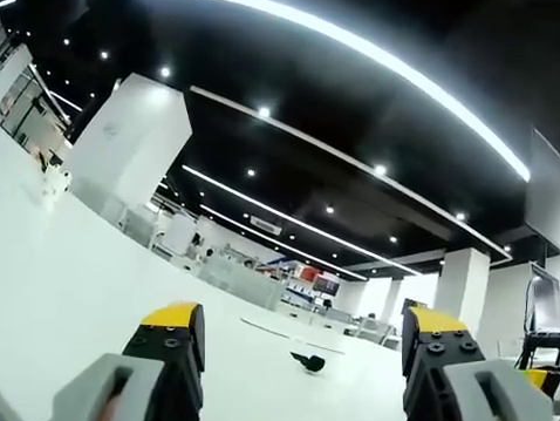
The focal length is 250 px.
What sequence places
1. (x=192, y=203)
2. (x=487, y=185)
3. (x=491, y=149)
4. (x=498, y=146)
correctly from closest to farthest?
1. (x=498, y=146)
2. (x=491, y=149)
3. (x=487, y=185)
4. (x=192, y=203)

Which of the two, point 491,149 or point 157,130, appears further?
point 157,130

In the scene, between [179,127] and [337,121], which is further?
[179,127]

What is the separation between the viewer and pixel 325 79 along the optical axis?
2440mm

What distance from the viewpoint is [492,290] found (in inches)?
143.10

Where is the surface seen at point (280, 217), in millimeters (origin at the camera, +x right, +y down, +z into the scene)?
(14, 160, 5603)

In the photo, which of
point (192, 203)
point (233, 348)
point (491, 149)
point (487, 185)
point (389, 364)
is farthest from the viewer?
point (192, 203)

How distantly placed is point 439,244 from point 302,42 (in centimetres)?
469.4

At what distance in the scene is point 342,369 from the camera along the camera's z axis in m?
0.393

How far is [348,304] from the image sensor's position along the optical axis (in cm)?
553.6

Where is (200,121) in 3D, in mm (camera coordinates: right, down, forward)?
(-1444, -1561, 4072)

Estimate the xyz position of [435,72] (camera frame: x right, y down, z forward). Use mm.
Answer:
(1436, -1271, 1700)

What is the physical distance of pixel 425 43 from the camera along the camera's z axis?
1.515 meters

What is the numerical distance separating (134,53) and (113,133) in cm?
162.8

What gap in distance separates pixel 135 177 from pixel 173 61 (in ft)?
5.831

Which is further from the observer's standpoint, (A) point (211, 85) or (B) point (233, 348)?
(A) point (211, 85)

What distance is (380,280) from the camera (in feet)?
19.375

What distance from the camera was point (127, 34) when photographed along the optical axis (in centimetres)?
256.2

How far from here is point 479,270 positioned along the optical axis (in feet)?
10.934

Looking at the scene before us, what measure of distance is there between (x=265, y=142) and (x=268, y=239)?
92.71 inches

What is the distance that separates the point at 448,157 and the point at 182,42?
382.7 centimetres

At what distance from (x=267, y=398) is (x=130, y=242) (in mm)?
1066

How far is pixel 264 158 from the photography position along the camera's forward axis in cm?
431.8
